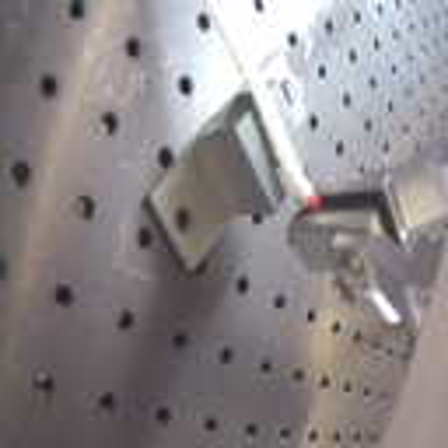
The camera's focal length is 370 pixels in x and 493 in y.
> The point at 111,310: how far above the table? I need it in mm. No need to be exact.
approximately 0 mm
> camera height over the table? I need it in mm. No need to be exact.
approximately 126 mm
